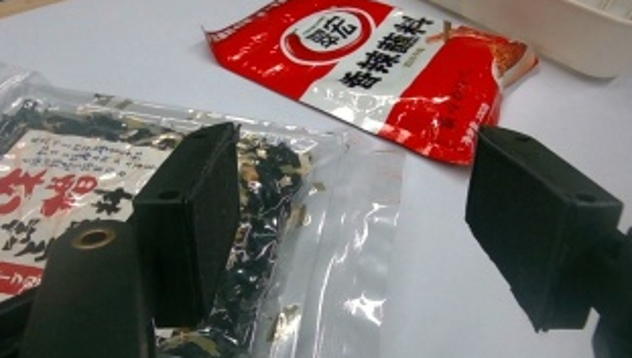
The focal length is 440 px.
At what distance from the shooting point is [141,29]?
348 millimetres

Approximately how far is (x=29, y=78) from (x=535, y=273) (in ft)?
1.017

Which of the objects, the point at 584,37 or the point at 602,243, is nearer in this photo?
the point at 602,243

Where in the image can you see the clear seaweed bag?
(7, 200)

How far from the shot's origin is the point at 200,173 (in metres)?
0.085

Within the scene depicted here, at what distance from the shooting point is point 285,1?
387 millimetres

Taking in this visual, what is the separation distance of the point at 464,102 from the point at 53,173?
0.233 metres

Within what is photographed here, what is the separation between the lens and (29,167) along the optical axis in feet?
0.736

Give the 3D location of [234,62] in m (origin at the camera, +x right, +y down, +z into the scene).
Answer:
(-0.058, -0.084, 0.319)

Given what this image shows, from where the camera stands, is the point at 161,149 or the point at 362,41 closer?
the point at 161,149

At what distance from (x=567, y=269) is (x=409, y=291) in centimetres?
12.9

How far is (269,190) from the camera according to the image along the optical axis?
8.79 inches

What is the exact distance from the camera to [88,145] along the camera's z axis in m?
0.238

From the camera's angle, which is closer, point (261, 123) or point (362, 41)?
point (261, 123)

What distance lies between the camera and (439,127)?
264 millimetres

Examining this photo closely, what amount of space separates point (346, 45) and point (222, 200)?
263mm

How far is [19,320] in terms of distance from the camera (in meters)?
0.068

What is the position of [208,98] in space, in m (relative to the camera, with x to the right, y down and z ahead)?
(-0.071, -0.053, 0.292)
